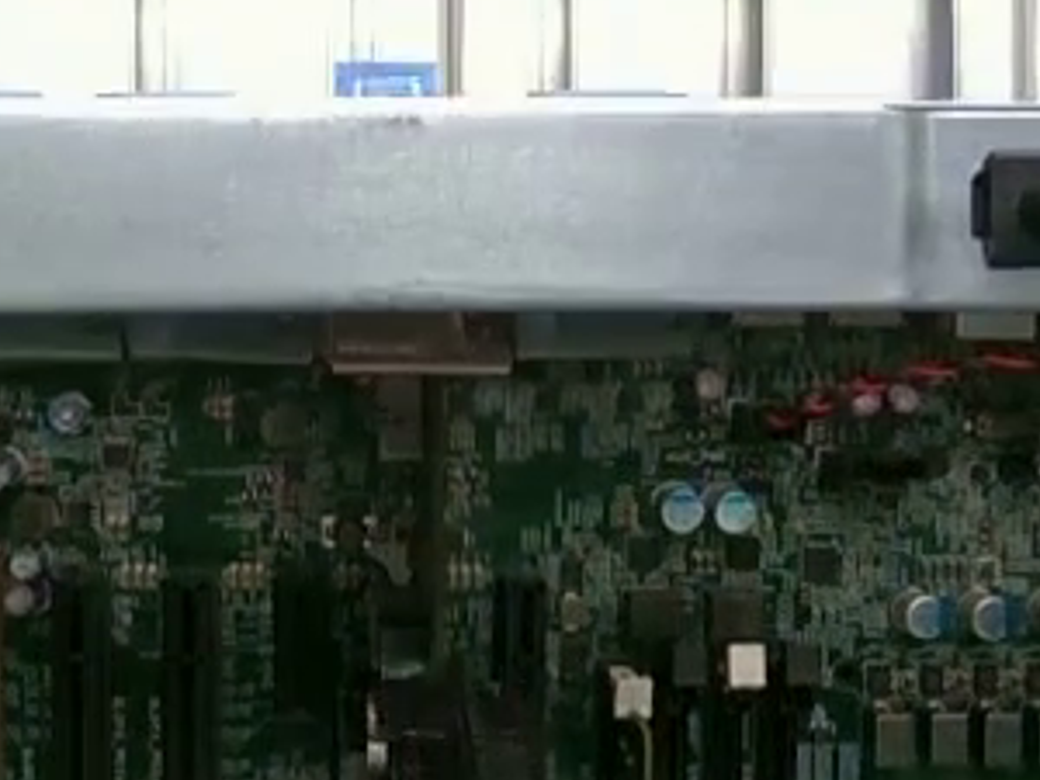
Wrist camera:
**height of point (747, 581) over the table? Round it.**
0.02 m

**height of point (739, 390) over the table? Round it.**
0.02 m

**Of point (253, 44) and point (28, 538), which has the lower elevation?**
point (253, 44)

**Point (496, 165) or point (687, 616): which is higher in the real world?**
point (496, 165)

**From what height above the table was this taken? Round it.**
0.28 m

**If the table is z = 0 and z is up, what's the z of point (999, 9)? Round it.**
0.00 m

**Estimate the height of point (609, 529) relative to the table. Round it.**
0.02 m

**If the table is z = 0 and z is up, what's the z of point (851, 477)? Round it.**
0.02 m

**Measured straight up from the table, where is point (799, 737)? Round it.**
0.02 m

